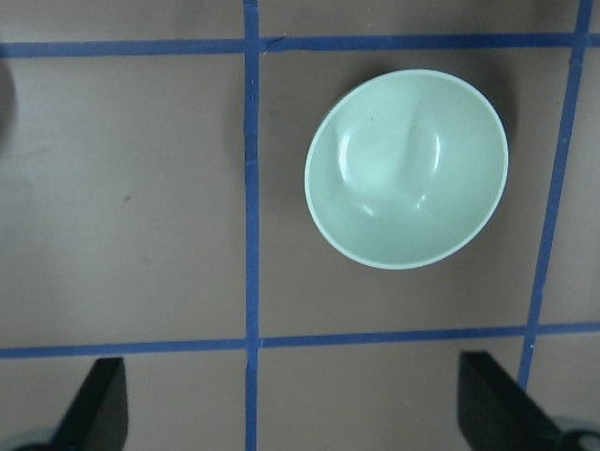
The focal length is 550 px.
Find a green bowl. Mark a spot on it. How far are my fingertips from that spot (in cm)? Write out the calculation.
Where the fingertips would meet: at (288, 365), depth ≈ 16.0 cm
Green bowl: at (406, 173), depth ≈ 41.3 cm
Ahead = object depth − fingertip depth = 41.3 − 16.0 = 25.3 cm
Right of the fingertips ≈ 10.7 cm
Down from the fingertips ≈ -5.4 cm
Straight-line distance = √(ahead² + right² + down²) = √(25.3² + 10.7² + (-5.4)²) = 28.0 cm
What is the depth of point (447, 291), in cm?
45.0
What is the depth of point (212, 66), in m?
0.39
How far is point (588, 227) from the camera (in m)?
0.44
